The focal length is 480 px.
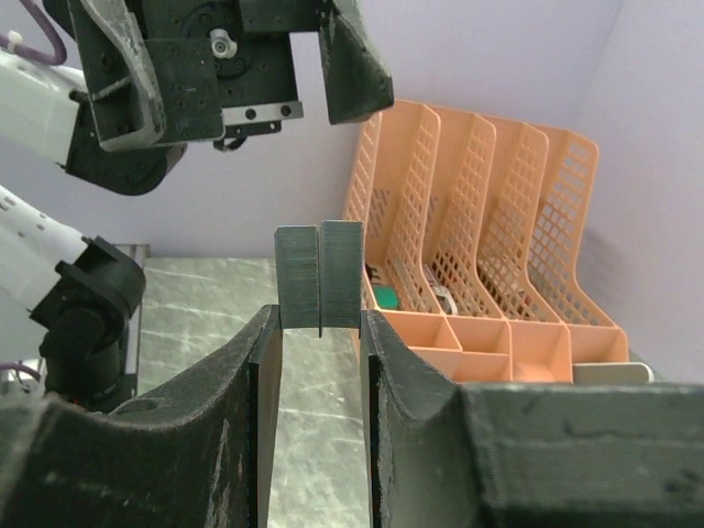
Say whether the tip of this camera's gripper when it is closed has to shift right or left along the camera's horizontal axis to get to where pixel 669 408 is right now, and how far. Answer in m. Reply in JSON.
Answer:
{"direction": "right", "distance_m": 0.031}

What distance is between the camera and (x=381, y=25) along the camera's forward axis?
26.16 inches

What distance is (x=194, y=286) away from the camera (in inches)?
25.90

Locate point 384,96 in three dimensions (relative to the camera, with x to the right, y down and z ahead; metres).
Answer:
(0.013, -0.069, 0.196)

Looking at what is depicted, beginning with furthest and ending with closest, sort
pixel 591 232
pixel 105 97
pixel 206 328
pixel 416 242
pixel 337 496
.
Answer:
pixel 591 232 → pixel 416 242 → pixel 206 328 → pixel 337 496 → pixel 105 97

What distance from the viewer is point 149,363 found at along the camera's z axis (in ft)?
1.694

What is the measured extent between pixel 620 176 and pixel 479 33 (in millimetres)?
322

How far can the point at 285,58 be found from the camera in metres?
0.259

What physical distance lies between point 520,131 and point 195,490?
0.748m

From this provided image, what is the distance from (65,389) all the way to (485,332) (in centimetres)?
44.6

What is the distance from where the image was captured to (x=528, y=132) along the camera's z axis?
0.711 meters

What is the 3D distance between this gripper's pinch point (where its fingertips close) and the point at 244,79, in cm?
16.6

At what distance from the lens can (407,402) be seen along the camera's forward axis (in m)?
0.076

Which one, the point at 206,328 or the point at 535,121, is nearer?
the point at 206,328

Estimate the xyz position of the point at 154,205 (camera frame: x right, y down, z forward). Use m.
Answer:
(-0.289, -0.086, 0.689)

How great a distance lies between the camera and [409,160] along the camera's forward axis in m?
0.707

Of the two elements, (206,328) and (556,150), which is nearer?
(206,328)

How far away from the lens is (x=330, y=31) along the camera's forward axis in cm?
22.8

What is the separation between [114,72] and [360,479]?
386 mm

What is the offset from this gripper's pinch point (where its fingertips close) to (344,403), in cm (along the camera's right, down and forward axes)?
(0.1, 13.4, 37.4)

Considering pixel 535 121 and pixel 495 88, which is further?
pixel 535 121

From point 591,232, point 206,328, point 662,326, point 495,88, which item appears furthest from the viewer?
point 591,232

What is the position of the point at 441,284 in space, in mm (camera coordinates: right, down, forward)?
(140, 32, 754)

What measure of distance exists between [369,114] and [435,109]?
511 mm

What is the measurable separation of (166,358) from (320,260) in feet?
1.473

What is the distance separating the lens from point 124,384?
0.476m

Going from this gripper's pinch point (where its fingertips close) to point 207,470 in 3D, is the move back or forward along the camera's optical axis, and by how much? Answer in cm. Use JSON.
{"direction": "back", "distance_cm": 8.4}
